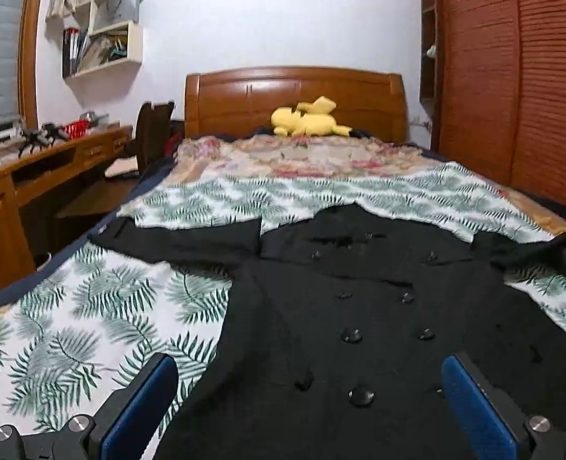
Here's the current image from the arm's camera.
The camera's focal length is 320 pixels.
Question: Depth of the spot at (324, 101) minus depth of the spot at (372, 155)? Measure in m. Answer in JSON.
Answer: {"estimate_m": 0.26}

Question: Locate a black double-breasted coat and estimate the distance from the camera (m). Answer in JSON.
Answer: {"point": [367, 329], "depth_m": 0.32}

Question: i need the depth for the spot at (220, 413)
Measure in m. Answer in JSON.
Answer: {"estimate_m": 0.22}

Question: Please report the distance between the lens and the yellow plush toy. Measure in m. Answer in JSON.
Answer: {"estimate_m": 1.69}

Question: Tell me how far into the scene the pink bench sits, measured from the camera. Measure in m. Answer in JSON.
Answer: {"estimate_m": null}

